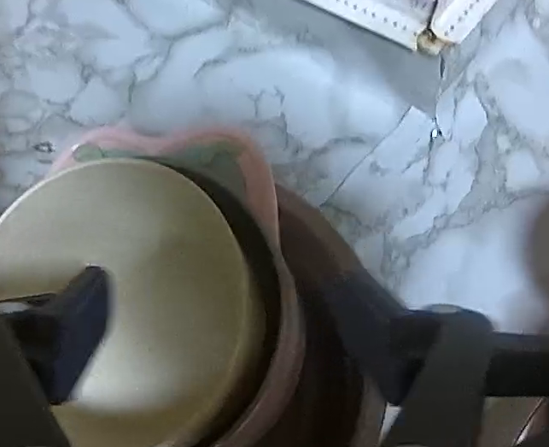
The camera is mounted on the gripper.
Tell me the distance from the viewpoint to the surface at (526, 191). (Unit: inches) I'd say 12.1 in.
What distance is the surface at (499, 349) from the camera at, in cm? The surface at (499, 349) sits about 8.7 cm away.
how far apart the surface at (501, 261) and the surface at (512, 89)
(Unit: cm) It's about 10.8 cm.
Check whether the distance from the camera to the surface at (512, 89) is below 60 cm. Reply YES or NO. YES
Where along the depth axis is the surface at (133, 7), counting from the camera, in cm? The camera is 42.6 cm from the surface at (133, 7).
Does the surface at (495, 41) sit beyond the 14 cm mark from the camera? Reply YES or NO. YES
